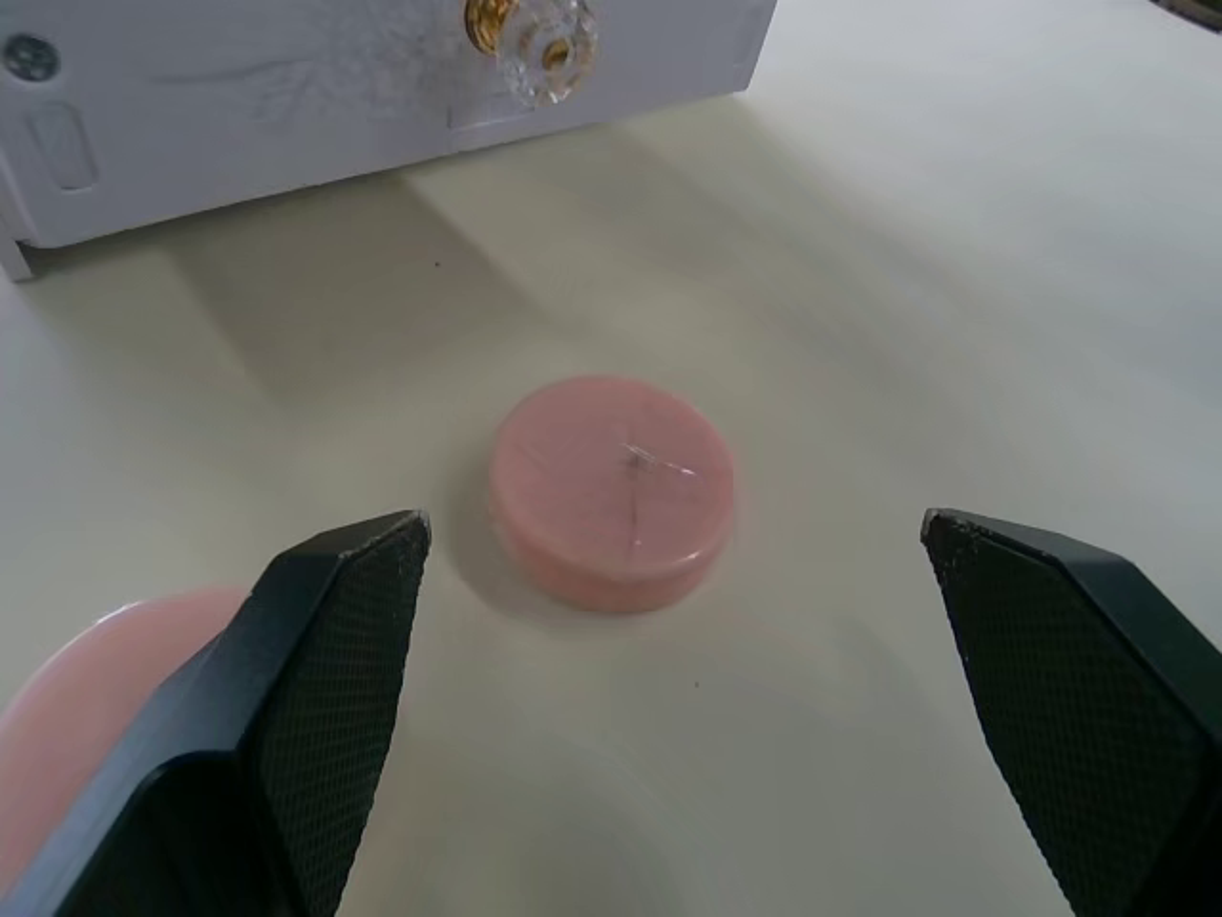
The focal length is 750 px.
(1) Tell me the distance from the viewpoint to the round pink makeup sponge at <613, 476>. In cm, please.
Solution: About 16.2 cm
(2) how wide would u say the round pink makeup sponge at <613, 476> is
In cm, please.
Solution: About 5.1 cm
